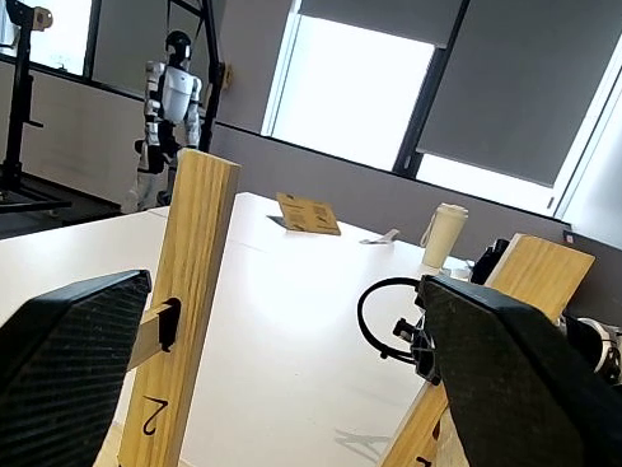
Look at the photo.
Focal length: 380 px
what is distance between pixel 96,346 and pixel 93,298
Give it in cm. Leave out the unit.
0.9

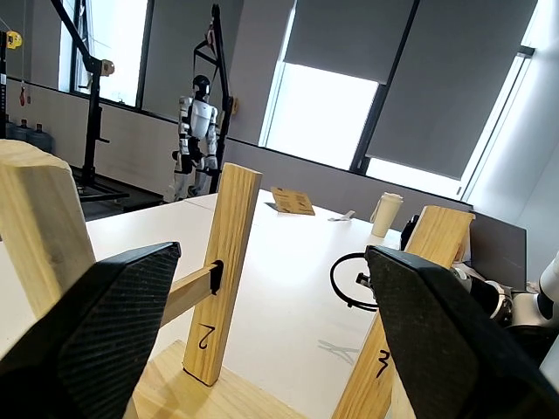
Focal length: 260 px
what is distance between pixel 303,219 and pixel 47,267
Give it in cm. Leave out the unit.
101.1

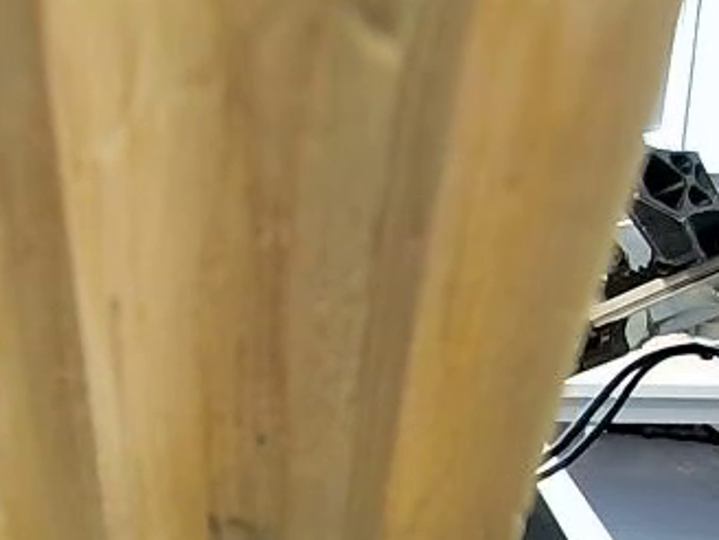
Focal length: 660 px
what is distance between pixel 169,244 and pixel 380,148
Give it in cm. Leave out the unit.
1.4

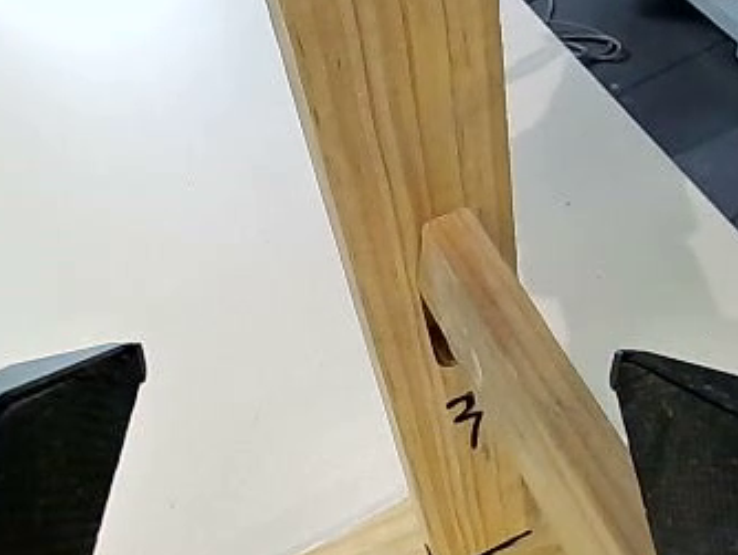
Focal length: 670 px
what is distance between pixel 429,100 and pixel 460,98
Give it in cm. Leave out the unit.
0.6

